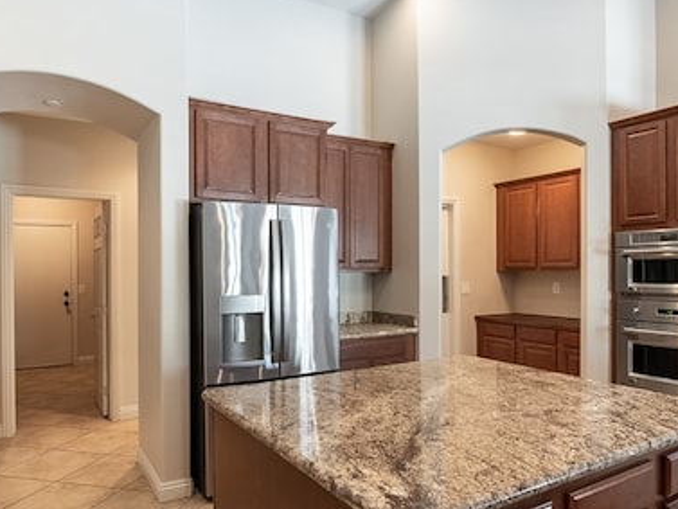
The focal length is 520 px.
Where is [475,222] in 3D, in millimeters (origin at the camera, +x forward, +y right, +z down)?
(6038, 1617, -377)

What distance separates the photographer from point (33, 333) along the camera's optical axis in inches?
287

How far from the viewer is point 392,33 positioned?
14.8 feet

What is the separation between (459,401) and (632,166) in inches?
113

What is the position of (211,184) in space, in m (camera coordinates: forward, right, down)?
(3.44, -0.84, -0.46)

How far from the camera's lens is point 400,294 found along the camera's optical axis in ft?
14.2

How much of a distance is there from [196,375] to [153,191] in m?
1.18

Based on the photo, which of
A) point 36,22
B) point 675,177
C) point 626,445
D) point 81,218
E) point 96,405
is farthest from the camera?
point 81,218

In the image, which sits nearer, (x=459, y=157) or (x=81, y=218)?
(x=459, y=157)

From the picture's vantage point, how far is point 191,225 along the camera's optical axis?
128 inches

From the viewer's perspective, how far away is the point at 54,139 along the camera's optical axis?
4.62m

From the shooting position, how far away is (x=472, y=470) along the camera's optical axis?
116cm

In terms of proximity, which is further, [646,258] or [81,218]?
[81,218]

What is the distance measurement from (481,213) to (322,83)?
2.56m

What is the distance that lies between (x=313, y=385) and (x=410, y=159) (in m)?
2.66

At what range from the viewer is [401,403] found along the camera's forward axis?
1.75m

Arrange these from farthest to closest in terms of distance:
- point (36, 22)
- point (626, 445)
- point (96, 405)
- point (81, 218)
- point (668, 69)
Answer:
1. point (81, 218)
2. point (96, 405)
3. point (668, 69)
4. point (36, 22)
5. point (626, 445)

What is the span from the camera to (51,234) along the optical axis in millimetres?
7424

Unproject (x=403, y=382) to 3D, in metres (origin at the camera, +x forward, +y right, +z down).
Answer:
(2.08, 0.27, 0.52)

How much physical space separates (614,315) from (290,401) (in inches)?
118

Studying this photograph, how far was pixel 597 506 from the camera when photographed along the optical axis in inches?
51.3

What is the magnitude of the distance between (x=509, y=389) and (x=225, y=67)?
338 cm

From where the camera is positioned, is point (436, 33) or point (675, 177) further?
point (436, 33)
